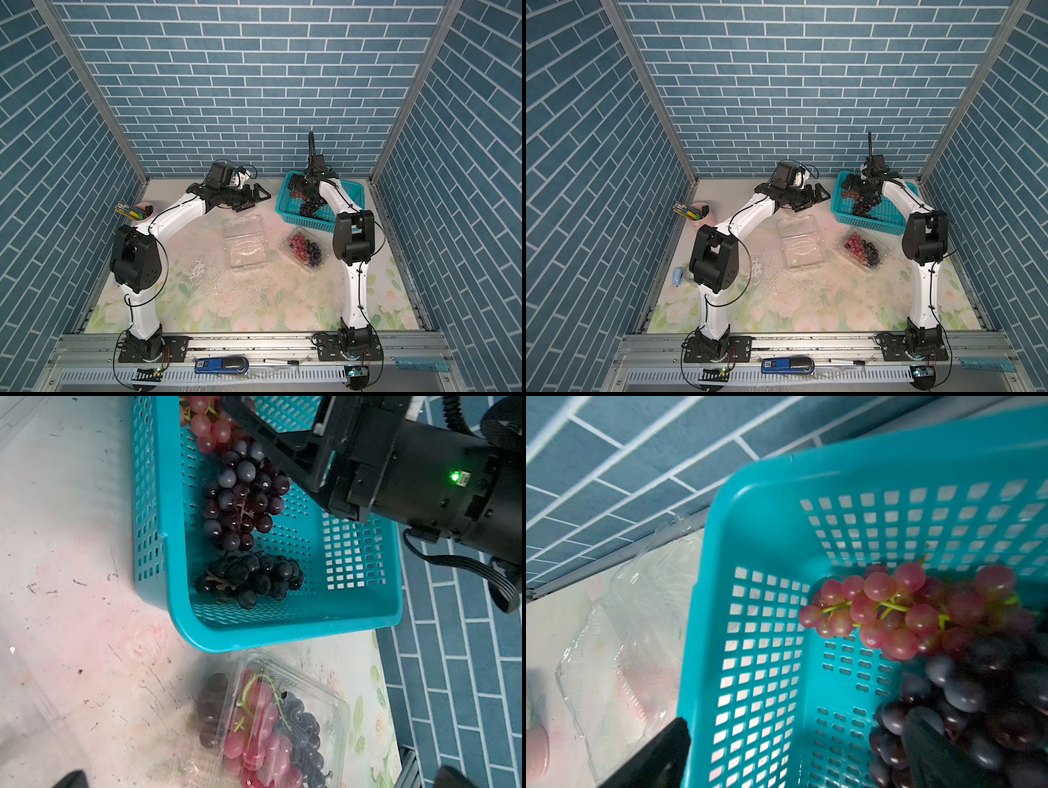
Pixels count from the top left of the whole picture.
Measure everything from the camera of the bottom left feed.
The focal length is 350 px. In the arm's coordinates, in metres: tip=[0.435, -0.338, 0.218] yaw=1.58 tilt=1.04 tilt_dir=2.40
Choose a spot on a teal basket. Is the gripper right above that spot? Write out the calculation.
Teal basket: at (290, 628)
Spot straight below the gripper: (25, 706)
Gap right in the picture ≈ 0.139 m
Gap up in the picture ≈ 0.048 m
Picture right, in the arm's axes = (cos(yaw), sin(yaw)) = (cos(1.58), sin(1.58)) = (-0.009, 1.000)
Picture up, in the arm's axes = (-sin(yaw), cos(yaw)) = (-1.000, -0.009)
Move = gap right × picture right + gap up × picture up = 0.139 × (-0.009, 1.000) + 0.048 × (-1.000, -0.009) = (-0.049, 0.139) m
Goal = tip + move = (0.435, -0.338) + (-0.049, 0.139) = (0.386, -0.199) m
Distance to move = √((-0.049)² + 0.139²) = 0.147 m
Lined up (within 0.02 m)? 0.147 ≥ 0.02, so no
